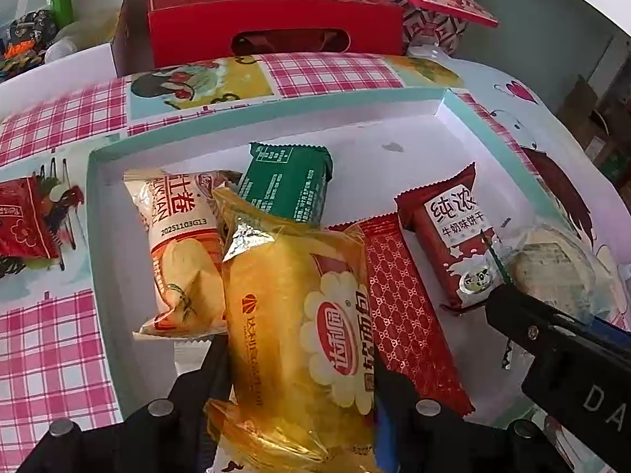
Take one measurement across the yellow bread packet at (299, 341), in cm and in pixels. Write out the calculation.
Actual span ≈ 4.3 cm
Edge pixels: (229, 340), (373, 344)
Span in the image = √((373 - 229)² + (344 - 340)²) = 144 px
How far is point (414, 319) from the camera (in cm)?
16.3
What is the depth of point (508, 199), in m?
0.231
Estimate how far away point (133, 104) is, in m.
0.231
